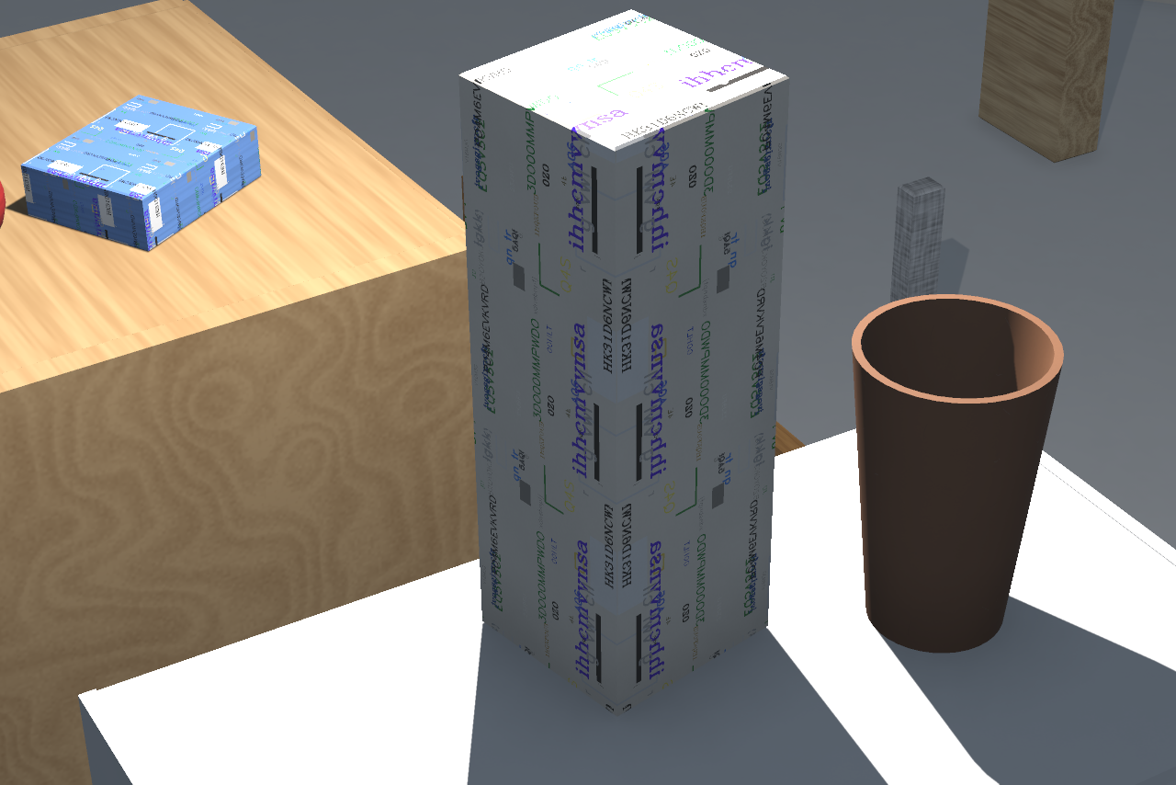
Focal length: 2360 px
1. What's the front-to-back distance from the spot at (853, 442) to the spot at (294, 435), relative to the camera?
A. 22.1 cm
B. 33.1 cm
C. 74.2 cm
D. 49.6 cm
A. 22.1 cm
2. What's the front-to-back distance from the spot at (1036, 535) to the spot at (796, 169), relative to the camera?
A. 507.2 cm
B. 312.6 cm
C. 823.2 cm
D. 1335.8 cm
B. 312.6 cm
3. What's the front-to-back distance from the spot at (1045, 418) to the spot at (678, 25), relative to the camera?
A. 894.5 cm
B. 373.7 cm
C. 578.2 cm
D. 241.6 cm
B. 373.7 cm
4. What's the front-to-back distance from the spot at (909, 516) to the box @ (141, 172), relative to the camera?
A. 37.7 cm
B. 59.7 cm
A. 37.7 cm
5. The cup @ (947, 460) is how far from the camera?
A. 160.7 cm
B. 74.9 cm
B. 74.9 cm
6. The cup @ (947, 460) from the box @ (141, 172), distance?
A. 102.0 cm
B. 27.7 cm
C. 195.6 cm
D. 53.2 cm
D. 53.2 cm
